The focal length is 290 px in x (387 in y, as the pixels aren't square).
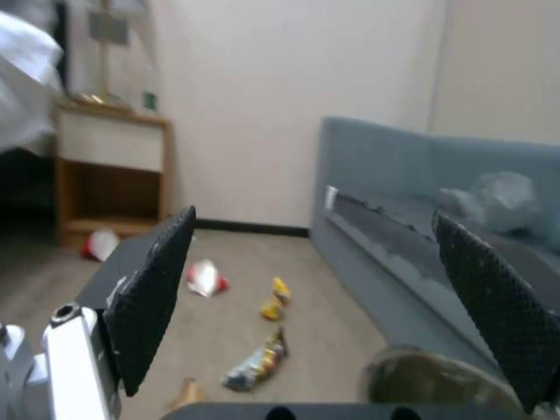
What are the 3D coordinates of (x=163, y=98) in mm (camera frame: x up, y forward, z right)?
(407, 1337, -553)

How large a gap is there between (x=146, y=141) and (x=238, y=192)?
0.55m

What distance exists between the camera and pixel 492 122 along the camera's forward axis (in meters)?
1.39

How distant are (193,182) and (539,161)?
1.46 meters

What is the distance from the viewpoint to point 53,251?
3.392 ft

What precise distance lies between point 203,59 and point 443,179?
1284 millimetres

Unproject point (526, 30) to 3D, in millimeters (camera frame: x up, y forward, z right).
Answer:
(616, 1266, 1098)

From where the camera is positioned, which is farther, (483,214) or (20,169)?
(483,214)

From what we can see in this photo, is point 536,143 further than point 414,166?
No

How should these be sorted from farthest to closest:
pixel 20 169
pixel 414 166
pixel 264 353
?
pixel 414 166 > pixel 20 169 > pixel 264 353

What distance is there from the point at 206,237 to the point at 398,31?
4.430 feet

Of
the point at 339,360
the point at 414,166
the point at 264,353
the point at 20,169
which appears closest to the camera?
the point at 264,353

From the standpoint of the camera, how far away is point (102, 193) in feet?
4.20

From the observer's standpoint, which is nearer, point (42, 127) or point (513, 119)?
point (42, 127)

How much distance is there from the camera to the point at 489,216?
101.5cm

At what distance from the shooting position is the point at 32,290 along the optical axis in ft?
2.68

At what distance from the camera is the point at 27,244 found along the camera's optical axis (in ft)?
3.40

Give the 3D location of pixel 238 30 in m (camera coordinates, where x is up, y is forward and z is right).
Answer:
(0.664, 1.371, -0.201)

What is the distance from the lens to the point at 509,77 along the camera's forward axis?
1.32 m

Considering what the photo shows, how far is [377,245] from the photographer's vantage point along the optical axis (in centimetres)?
96.3

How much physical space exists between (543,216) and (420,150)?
25.25 inches

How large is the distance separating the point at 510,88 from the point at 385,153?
583mm

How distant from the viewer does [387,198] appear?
50.85 inches
